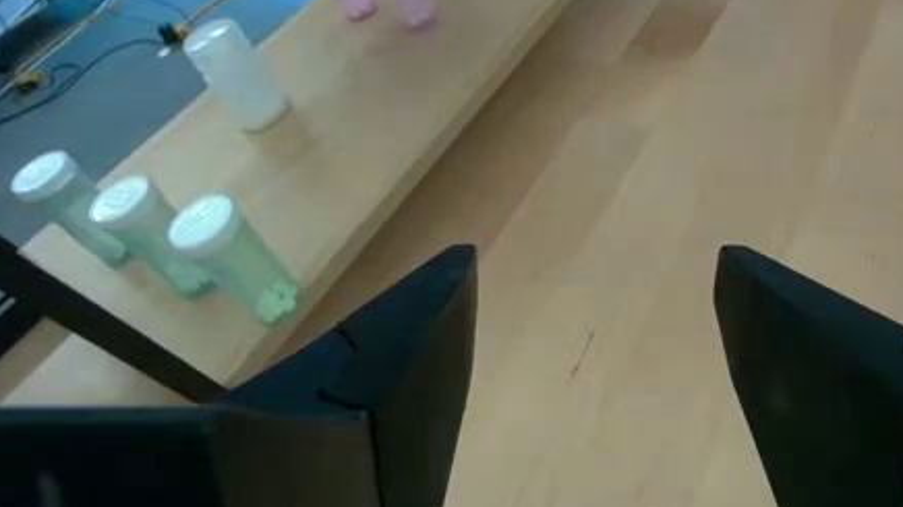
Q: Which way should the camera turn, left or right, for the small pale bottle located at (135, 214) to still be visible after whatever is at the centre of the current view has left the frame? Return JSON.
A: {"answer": "left"}
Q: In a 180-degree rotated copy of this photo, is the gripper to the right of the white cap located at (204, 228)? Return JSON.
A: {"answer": "no"}
